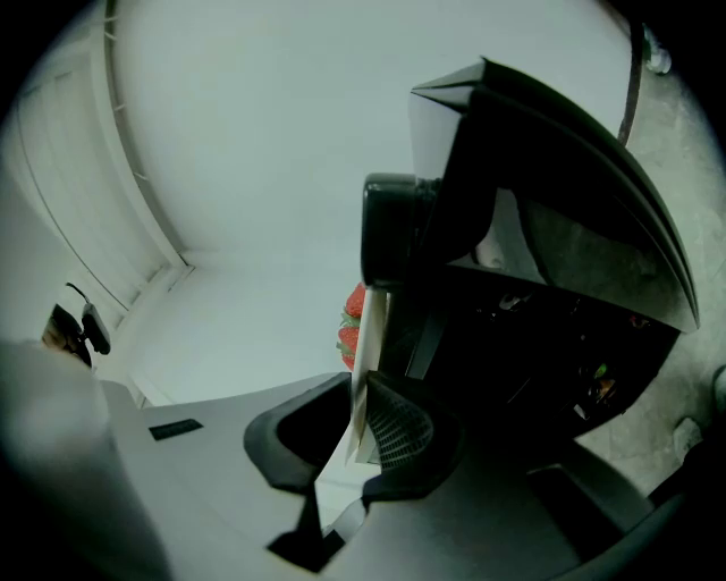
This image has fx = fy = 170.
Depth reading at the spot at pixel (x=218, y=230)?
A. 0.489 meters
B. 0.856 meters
B
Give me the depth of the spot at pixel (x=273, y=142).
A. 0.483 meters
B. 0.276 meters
A
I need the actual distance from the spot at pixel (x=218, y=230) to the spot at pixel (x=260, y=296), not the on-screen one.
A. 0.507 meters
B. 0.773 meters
A
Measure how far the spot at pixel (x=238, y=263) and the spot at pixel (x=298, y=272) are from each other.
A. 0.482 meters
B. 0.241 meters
A
